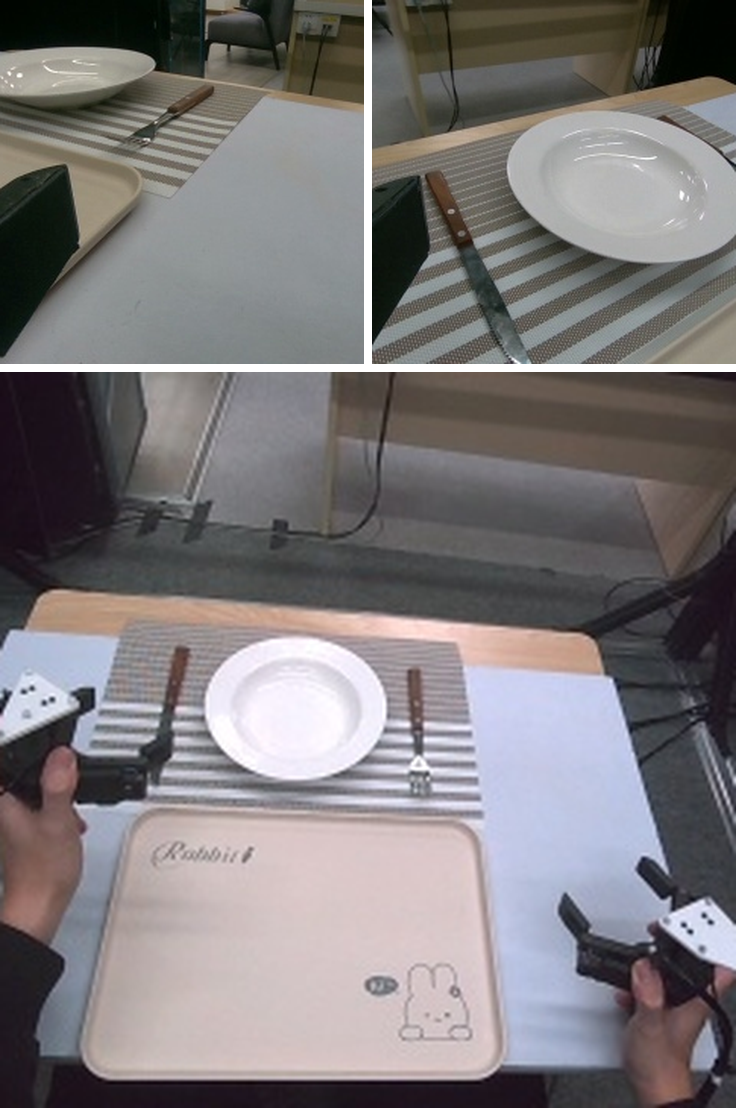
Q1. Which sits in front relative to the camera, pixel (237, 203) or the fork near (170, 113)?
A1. pixel (237, 203)

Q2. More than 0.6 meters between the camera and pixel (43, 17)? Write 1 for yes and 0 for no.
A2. 1

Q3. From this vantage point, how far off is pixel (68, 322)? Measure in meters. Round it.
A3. 0.16

